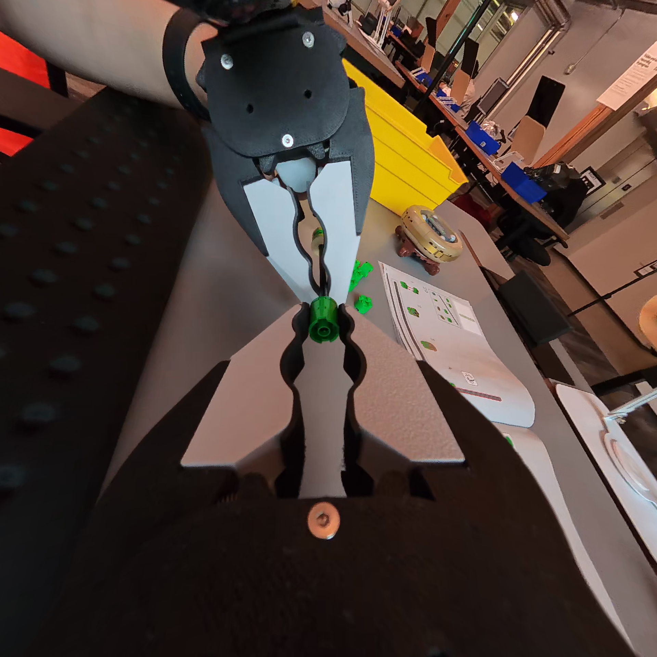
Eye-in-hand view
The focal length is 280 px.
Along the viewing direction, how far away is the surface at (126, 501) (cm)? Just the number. 5.7
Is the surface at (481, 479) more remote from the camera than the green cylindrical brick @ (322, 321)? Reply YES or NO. NO.
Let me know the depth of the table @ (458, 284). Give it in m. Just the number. 0.451
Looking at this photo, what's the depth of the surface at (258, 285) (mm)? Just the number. 228
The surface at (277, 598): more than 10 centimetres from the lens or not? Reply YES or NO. NO.
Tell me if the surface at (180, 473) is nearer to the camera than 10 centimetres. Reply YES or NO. YES.
